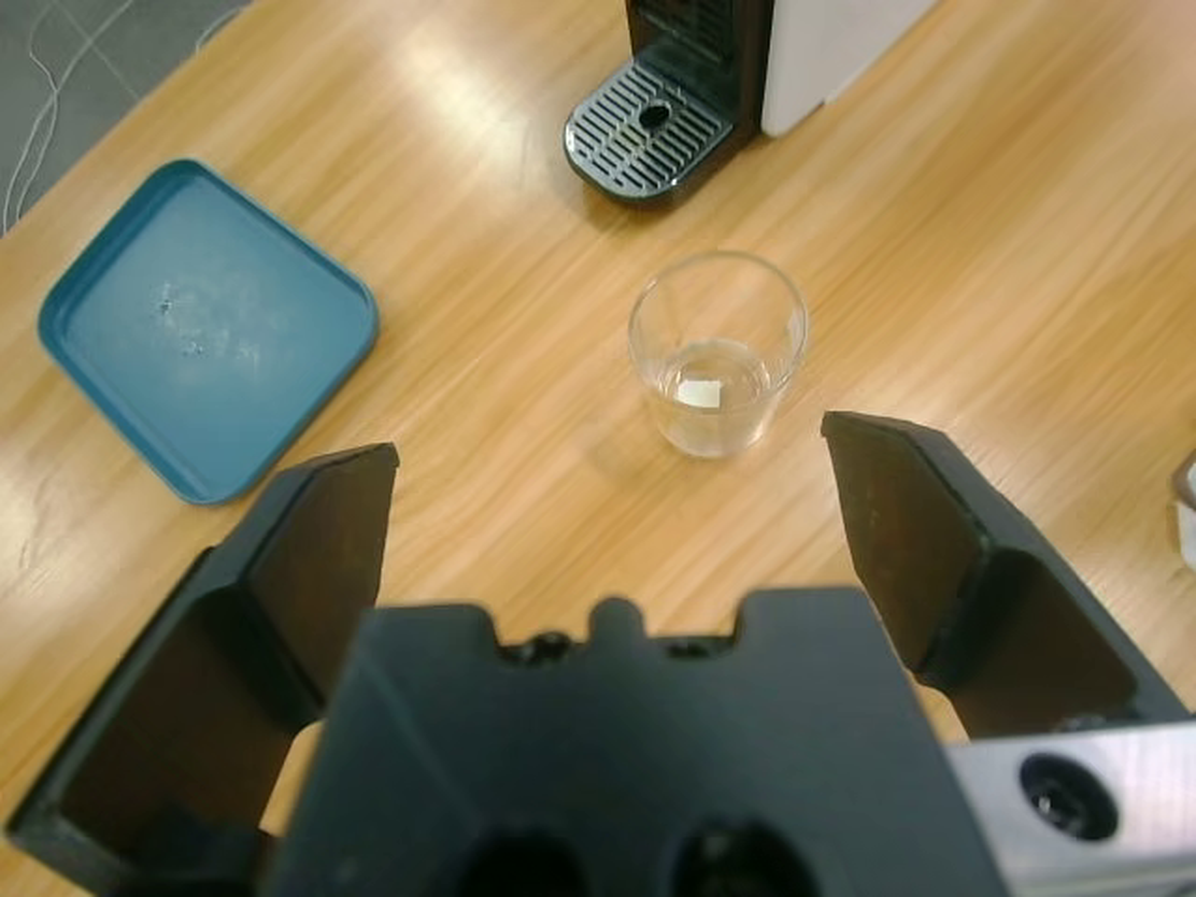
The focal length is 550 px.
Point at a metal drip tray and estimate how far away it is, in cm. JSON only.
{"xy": [641, 131], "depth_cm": 31.8}
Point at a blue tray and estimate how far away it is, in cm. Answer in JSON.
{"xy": [200, 322], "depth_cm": 36.9}
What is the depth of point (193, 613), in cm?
6.8
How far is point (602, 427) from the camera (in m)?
0.312
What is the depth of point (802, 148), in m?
0.329
